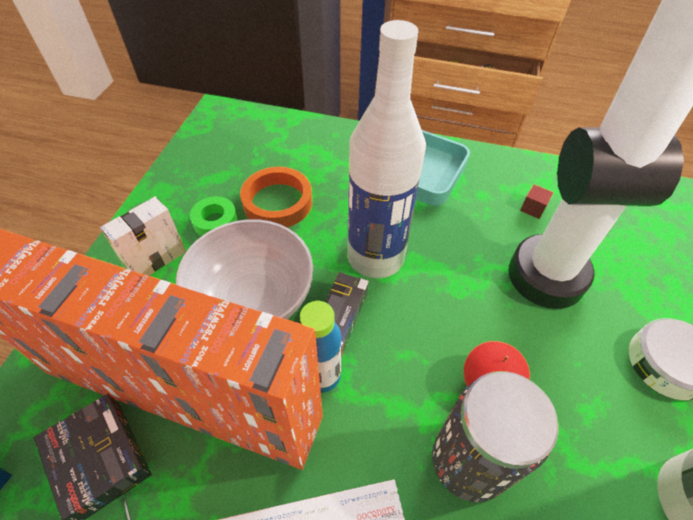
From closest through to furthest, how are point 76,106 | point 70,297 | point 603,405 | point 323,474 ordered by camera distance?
point 70,297 → point 323,474 → point 603,405 → point 76,106

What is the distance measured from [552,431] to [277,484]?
0.259 m

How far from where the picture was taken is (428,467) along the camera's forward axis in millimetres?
462

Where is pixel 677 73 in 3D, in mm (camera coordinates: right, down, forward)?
(247, -139, 347)

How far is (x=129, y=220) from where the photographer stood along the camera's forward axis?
535 mm

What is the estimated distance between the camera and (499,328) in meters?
0.554

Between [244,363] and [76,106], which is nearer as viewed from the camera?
[244,363]

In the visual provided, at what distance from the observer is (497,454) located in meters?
0.336

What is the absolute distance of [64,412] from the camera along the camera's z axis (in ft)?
1.607

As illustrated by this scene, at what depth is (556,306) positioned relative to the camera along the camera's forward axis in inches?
22.12

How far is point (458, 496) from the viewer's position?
439 mm

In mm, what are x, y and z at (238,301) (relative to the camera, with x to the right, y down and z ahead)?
(-131, 51, 567)

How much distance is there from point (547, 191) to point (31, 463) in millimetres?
685

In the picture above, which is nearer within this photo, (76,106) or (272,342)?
(272,342)

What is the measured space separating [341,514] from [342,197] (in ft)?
1.357

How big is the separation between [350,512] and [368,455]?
7.4 cm

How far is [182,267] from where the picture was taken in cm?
53.7
